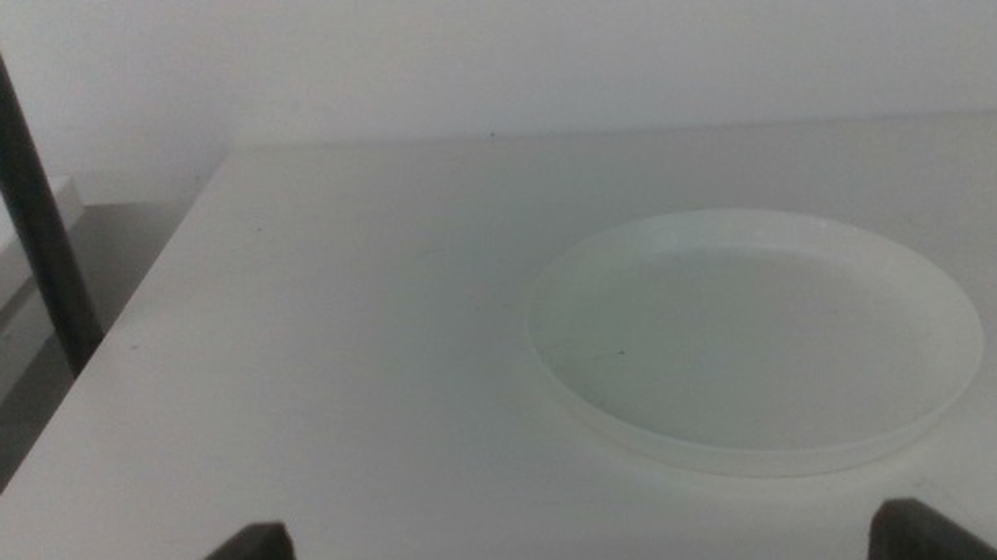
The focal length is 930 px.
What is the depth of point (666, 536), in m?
0.313
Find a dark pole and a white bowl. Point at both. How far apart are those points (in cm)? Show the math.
Dark pole: pixel (7, 165), depth: about 40.2 cm
White bowl: pixel (759, 340), depth: about 40.6 cm
Offset in the image plane: about 33.3 cm
Depth offset = 40.6 - 40.2 = 0.4 cm
Straight-line distance = sqrt(offset in the image plane^2 + depth offset^2) = sqrt(33.3^2 + 0.4^2) = 33.3 cm
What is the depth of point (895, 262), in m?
0.435
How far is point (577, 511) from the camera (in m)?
0.325
